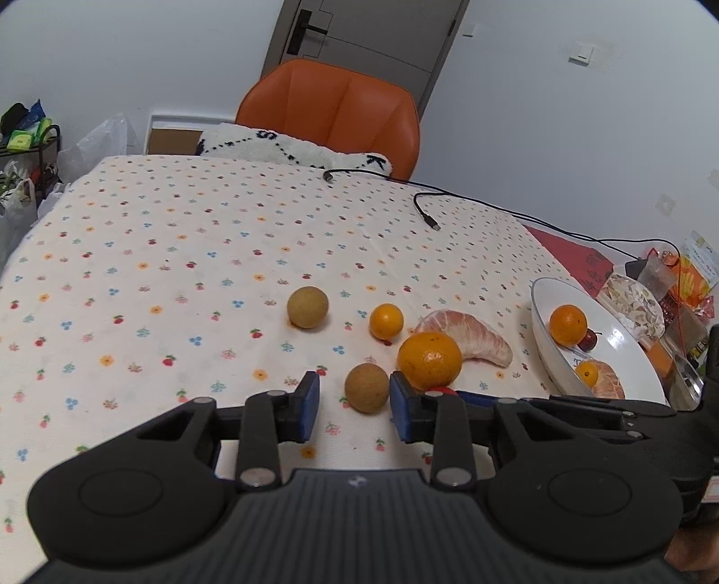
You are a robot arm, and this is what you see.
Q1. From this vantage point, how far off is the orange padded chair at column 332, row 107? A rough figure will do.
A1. 79 cm.

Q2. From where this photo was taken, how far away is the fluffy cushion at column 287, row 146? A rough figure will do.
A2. 72 cm.

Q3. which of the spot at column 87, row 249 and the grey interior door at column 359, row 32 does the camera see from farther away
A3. The grey interior door at column 359, row 32.

